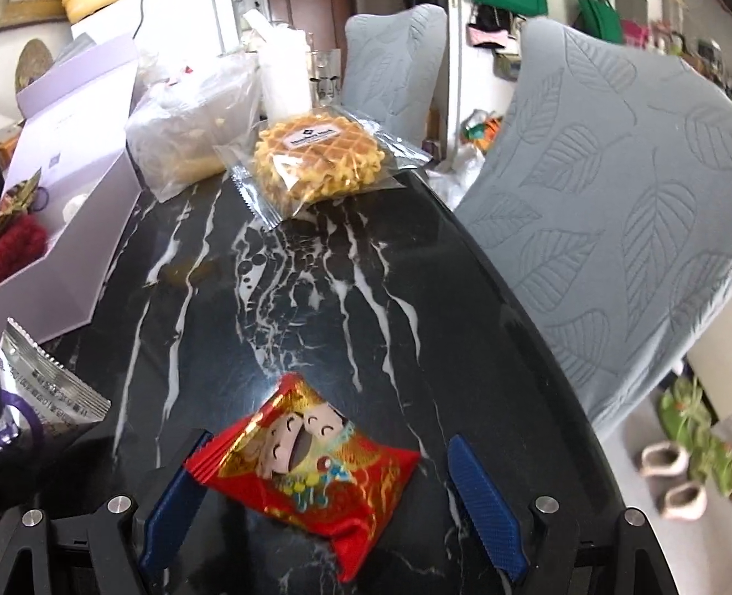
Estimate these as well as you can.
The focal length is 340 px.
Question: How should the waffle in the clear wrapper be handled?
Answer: It should be gripped gently so that the waffle is not crushed or broken.

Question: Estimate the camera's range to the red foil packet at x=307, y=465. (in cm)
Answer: 9 cm

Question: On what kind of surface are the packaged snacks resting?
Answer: A black, marble-patterned tabletop

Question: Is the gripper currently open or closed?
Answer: The gripper is open.

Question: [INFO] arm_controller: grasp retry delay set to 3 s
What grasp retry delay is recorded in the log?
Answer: 3 s

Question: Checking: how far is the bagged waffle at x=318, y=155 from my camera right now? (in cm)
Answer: 21 cm

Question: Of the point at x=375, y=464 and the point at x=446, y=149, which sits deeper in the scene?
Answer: the point at x=446, y=149

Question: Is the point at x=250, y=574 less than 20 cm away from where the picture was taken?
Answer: yes

